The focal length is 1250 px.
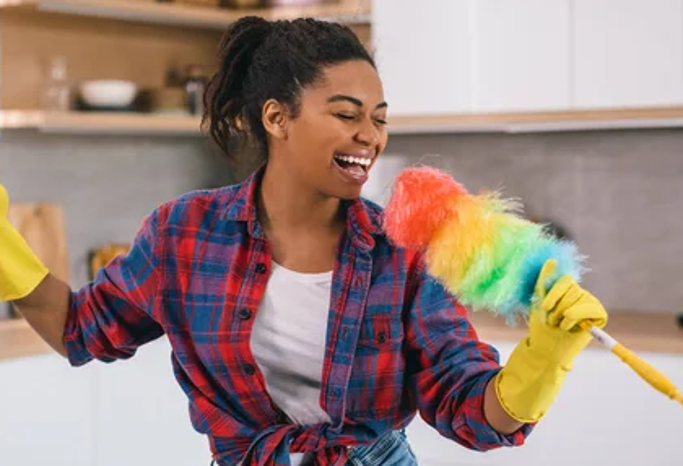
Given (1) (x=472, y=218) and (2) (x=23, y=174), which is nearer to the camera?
(1) (x=472, y=218)

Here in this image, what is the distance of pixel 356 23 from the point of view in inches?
166

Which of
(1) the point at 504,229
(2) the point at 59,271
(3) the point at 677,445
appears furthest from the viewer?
(2) the point at 59,271

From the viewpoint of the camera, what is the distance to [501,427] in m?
1.50

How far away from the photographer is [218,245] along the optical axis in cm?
172

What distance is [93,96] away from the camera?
3868 millimetres

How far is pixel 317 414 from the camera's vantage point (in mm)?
1673

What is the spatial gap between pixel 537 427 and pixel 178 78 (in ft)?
6.02

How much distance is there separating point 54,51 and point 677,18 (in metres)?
1.91

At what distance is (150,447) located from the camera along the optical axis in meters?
3.47

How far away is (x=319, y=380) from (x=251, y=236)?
0.71 feet

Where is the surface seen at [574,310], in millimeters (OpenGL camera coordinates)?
(247, -83, -1326)

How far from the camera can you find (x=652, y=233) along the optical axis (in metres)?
3.90

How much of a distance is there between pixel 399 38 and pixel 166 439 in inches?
54.6

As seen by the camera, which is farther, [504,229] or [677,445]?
[677,445]

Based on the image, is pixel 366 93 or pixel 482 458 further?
pixel 482 458

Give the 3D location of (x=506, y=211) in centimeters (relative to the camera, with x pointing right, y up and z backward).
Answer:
(22, 3, -169)

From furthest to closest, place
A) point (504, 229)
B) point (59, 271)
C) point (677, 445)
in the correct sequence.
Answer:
point (59, 271), point (677, 445), point (504, 229)

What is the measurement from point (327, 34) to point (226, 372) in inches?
18.6

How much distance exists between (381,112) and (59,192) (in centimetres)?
254

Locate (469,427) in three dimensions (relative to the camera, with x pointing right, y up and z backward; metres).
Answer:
(0.16, -0.24, -1.54)

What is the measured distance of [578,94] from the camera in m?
3.54

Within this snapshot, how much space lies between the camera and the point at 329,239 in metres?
1.70
